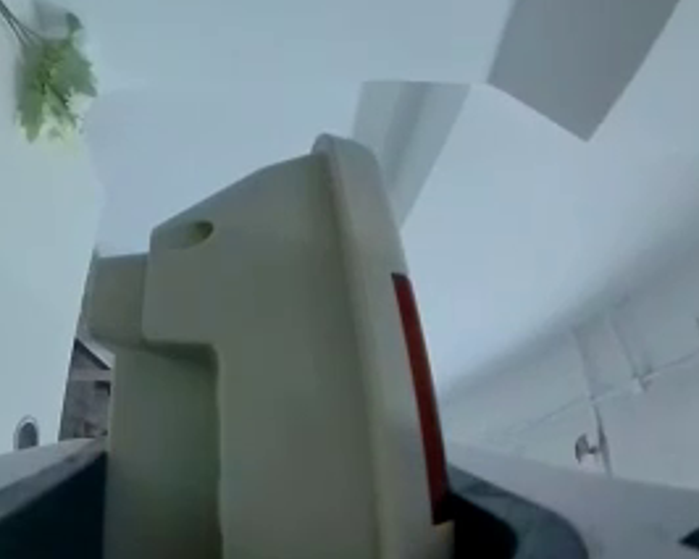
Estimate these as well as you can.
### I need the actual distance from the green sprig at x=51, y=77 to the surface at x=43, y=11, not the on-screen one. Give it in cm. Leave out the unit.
8.0

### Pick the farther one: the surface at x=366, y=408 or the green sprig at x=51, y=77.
green sprig at x=51, y=77

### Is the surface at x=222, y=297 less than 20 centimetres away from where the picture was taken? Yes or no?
Yes

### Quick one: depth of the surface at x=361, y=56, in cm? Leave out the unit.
44.7

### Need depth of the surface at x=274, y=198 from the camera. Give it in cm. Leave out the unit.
8.7

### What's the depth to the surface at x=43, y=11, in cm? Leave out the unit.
30.0

